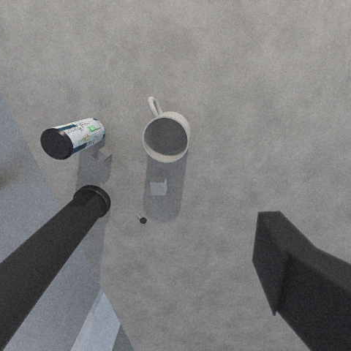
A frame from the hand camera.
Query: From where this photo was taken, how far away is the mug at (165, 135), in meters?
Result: ~0.441 m
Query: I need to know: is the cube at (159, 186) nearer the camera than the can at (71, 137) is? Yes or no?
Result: no
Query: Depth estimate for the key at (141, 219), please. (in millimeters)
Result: ~536 mm
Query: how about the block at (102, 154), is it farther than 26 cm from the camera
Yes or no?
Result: yes
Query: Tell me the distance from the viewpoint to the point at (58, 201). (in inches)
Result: ~21.4 in
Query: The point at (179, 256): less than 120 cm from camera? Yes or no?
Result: yes
